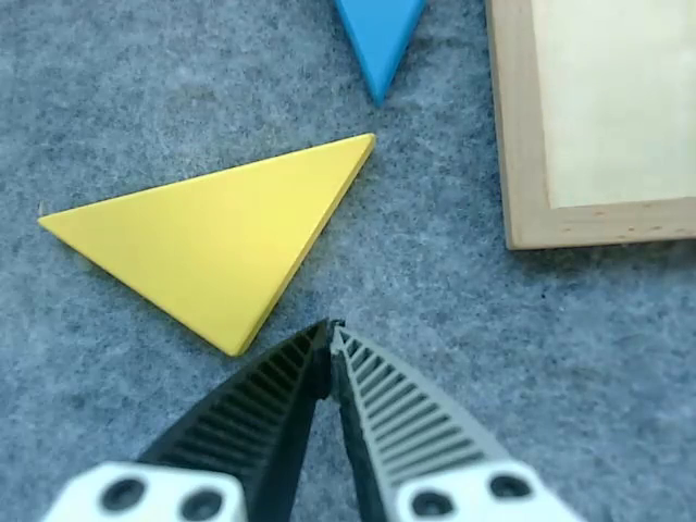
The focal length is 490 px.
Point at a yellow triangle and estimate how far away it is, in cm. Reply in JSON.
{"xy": [216, 239], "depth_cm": 12.4}
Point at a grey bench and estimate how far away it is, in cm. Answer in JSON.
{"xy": [109, 66], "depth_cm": 14.0}
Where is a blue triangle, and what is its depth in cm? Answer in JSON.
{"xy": [376, 27], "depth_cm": 12.4}
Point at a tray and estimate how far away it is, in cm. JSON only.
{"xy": [517, 132], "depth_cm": 11.9}
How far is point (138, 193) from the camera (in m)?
0.129
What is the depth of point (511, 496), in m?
0.073
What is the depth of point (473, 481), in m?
0.072
